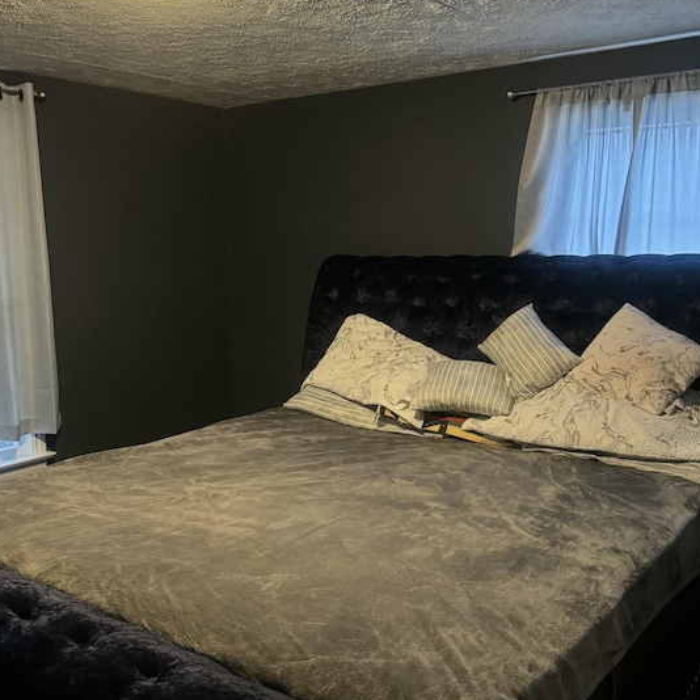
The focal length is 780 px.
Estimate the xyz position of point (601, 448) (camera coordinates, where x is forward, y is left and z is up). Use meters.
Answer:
(2.75, -0.88, -0.35)

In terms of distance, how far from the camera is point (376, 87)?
4.12 metres

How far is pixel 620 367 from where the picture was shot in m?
2.94

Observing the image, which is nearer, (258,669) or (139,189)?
(258,669)

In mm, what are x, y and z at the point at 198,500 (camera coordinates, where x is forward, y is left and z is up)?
(2393, 471, -466)

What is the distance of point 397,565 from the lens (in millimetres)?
1900

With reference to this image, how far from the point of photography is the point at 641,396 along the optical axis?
9.37ft

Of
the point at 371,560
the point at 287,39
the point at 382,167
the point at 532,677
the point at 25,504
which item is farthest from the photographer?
the point at 382,167

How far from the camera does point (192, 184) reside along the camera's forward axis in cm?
459

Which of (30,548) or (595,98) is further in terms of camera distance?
(595,98)

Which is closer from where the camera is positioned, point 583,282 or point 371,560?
point 371,560

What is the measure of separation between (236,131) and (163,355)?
56.0 inches

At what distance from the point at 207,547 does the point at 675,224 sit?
94.2 inches

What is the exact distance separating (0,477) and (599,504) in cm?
282

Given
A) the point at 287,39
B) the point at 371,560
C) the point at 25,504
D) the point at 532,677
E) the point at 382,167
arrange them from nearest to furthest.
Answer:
the point at 532,677, the point at 371,560, the point at 25,504, the point at 287,39, the point at 382,167

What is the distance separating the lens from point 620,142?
11.1 feet

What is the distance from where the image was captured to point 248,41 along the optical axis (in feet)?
10.1

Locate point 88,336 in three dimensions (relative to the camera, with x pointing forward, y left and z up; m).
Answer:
(4.11, 1.39, 0.07)

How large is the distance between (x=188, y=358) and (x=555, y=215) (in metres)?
2.28

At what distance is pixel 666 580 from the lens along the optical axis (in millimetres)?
2099

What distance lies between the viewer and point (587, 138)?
3.46 meters

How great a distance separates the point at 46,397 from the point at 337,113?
215 cm

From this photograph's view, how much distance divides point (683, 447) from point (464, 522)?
94cm
